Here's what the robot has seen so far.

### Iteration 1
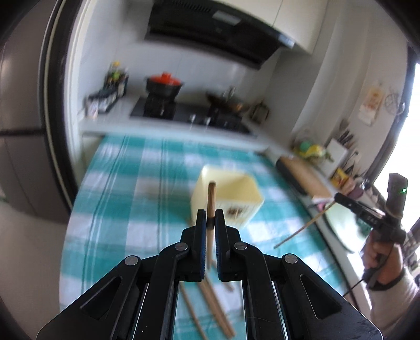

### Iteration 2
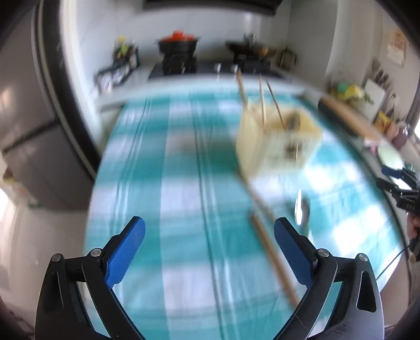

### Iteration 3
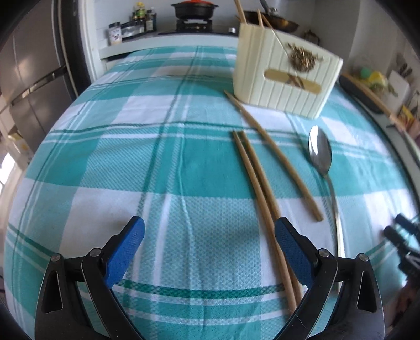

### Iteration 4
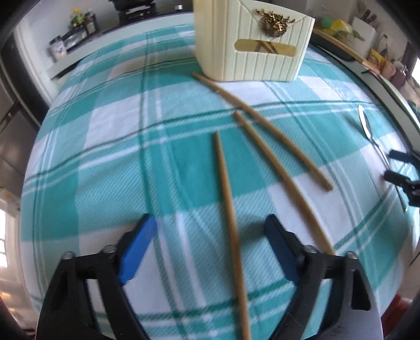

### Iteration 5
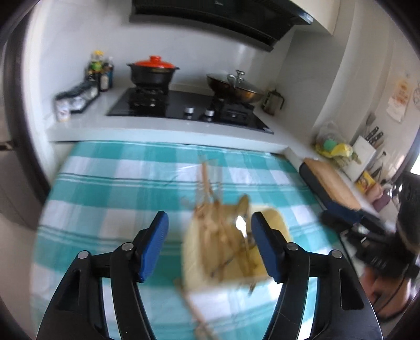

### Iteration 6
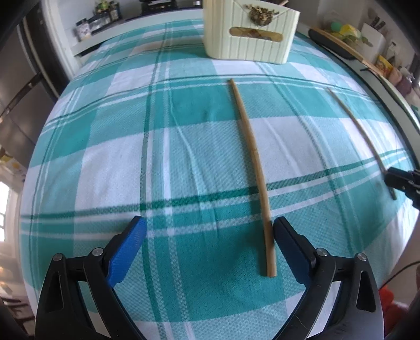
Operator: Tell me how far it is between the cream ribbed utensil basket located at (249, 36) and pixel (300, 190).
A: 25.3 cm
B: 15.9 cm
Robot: A
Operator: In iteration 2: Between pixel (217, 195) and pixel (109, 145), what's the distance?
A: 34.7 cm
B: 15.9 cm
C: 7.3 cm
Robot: A
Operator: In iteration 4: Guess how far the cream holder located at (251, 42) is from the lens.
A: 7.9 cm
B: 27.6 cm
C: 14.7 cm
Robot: C
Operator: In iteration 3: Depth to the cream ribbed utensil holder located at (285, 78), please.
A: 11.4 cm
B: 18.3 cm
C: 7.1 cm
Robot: B
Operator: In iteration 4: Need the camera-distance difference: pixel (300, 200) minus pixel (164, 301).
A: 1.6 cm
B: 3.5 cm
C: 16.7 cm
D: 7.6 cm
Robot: B
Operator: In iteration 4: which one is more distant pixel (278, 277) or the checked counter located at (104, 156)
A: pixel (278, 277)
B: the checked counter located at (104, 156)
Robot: B
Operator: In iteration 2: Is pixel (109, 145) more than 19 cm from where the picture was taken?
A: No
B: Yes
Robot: B
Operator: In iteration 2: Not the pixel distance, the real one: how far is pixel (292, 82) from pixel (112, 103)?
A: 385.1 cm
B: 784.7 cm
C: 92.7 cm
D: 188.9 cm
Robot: C
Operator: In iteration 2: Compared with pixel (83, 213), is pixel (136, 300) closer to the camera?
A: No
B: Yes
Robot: B
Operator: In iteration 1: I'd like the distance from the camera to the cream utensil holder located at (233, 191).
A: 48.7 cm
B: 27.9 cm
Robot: A
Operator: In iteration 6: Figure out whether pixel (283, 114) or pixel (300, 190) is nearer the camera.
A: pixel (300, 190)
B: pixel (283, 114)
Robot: A
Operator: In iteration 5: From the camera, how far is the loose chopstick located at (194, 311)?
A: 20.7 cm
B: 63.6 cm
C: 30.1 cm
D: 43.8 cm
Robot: A
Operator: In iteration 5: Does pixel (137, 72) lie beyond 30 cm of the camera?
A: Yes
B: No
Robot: A
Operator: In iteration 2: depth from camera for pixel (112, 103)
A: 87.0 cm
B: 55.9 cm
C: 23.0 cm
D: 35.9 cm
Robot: B
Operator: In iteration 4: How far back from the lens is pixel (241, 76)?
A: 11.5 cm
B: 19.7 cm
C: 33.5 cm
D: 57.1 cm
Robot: B
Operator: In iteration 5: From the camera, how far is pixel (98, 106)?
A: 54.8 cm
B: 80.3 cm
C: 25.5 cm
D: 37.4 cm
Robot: A
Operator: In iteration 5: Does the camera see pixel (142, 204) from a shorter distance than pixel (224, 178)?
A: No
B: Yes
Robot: B
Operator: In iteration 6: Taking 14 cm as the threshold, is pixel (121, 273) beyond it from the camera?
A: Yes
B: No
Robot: B
